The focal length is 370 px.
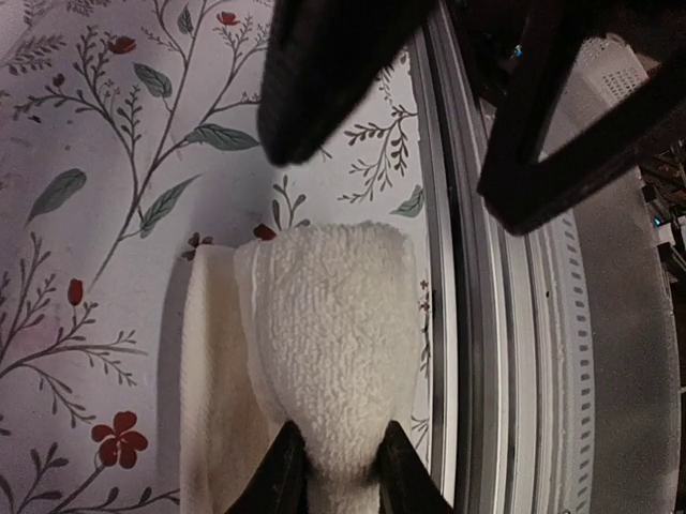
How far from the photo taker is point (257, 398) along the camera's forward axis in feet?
0.298

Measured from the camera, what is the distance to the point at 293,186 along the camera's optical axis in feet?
0.472

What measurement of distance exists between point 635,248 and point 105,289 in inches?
20.58

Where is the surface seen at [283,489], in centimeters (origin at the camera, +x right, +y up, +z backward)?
(-1.1, -4.8, -6.3)

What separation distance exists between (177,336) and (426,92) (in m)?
0.197

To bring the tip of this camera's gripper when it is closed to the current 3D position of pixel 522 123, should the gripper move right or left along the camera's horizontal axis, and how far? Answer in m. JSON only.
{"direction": "right", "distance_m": 0.042}

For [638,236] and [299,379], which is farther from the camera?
[638,236]

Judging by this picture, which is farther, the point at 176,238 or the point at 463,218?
the point at 463,218

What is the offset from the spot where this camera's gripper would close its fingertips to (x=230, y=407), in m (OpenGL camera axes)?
(-0.034, 0.003, -0.010)

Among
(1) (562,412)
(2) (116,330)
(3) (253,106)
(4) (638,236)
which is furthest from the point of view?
(4) (638,236)

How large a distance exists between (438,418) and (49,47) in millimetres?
256

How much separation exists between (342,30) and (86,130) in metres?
0.124

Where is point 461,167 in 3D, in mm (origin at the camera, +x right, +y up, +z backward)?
(76, 53, -217)

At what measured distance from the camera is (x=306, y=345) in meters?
0.080

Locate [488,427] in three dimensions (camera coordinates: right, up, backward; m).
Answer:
(0.078, -0.092, -0.166)

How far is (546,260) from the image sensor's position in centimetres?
22.0

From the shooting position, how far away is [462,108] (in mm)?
230

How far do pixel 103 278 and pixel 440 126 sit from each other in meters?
0.210

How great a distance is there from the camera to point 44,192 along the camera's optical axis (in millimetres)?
95

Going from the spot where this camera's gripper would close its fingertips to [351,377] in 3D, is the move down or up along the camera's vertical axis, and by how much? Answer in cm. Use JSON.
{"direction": "up", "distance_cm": 2.4}

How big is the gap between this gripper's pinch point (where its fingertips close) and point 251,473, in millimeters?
37

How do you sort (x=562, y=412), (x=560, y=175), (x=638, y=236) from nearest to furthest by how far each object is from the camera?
(x=560, y=175), (x=562, y=412), (x=638, y=236)

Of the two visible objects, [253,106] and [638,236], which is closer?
[253,106]

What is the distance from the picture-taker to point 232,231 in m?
0.126

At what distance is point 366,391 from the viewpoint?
79 mm

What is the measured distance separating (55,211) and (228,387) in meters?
0.083

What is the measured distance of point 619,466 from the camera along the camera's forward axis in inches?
8.74
